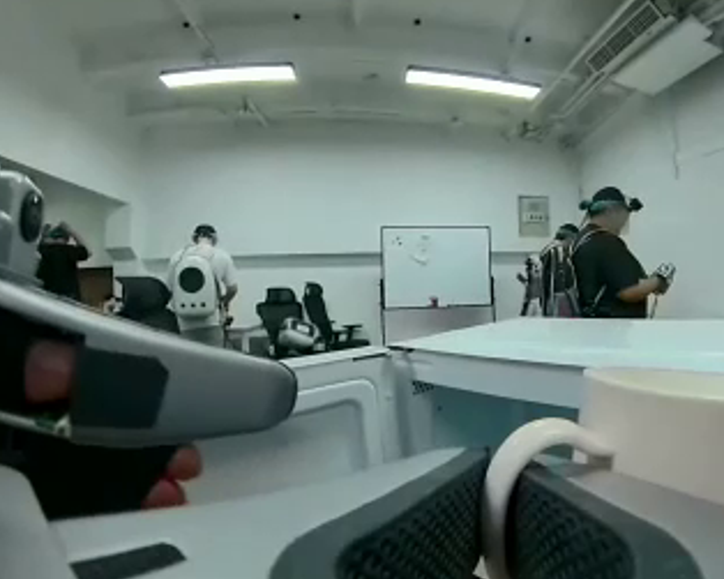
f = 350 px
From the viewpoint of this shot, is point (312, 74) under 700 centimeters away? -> Yep.
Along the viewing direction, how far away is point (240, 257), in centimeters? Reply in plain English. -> Point (240, 257) has a depth from the camera of 428.8 centimeters.
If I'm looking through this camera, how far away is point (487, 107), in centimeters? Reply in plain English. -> The distance between the lens and point (487, 107) is 357.0 centimeters.
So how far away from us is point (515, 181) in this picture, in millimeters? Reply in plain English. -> Seen from the camera, point (515, 181) lies at a depth of 3949 millimeters.
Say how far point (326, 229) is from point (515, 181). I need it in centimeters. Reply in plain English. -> The distance of point (326, 229) from point (515, 181) is about 236.7 centimeters.
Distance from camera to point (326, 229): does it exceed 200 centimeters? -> Yep.
